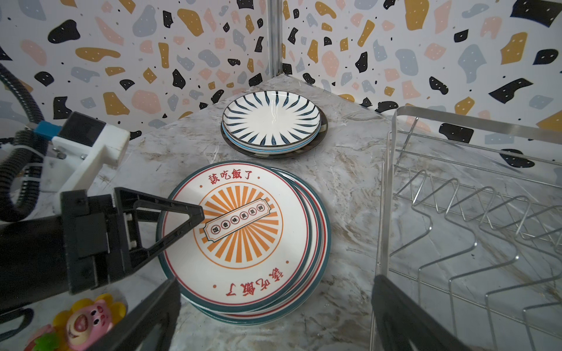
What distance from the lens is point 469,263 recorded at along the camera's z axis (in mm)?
247

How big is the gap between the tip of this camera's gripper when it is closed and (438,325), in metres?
0.062

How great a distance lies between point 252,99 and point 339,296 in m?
0.405

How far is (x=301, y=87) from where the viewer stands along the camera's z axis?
0.581 m

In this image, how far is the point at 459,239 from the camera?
0.267 meters

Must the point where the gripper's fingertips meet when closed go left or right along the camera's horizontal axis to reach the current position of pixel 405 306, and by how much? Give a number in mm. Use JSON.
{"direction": "right", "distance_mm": 49}

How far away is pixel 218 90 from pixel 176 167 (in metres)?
0.319

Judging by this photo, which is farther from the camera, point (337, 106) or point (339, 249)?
point (337, 106)

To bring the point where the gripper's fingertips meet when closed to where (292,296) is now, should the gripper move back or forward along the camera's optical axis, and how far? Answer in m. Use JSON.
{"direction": "forward", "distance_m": 0.107}

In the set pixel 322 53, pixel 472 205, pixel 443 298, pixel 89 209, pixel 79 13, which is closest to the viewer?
pixel 89 209

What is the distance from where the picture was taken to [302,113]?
1.418ft

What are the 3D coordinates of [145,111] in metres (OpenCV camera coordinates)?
(-0.326, -0.145, 0.489)

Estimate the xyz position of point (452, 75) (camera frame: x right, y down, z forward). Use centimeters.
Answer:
(34.3, -18.0, 38.3)

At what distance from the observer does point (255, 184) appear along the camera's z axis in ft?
0.930

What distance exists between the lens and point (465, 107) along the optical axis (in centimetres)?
39.1

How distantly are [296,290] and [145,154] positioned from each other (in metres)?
0.375

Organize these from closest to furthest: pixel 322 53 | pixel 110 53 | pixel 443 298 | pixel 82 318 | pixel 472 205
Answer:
pixel 82 318, pixel 443 298, pixel 472 205, pixel 110 53, pixel 322 53

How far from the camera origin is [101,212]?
0.157 meters

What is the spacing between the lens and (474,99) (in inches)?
14.85

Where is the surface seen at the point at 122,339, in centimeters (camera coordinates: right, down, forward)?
(-4.7, 4.7, 6.0)

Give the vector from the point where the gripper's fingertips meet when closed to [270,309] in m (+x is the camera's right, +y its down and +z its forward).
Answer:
(-0.005, 0.075, 0.100)

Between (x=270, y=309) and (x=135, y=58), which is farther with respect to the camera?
(x=135, y=58)

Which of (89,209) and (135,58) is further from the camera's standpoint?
(135,58)

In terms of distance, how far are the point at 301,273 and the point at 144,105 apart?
511 mm

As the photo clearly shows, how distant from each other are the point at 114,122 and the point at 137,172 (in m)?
0.184

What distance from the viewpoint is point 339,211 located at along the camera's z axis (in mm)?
301

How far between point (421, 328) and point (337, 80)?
0.590 meters
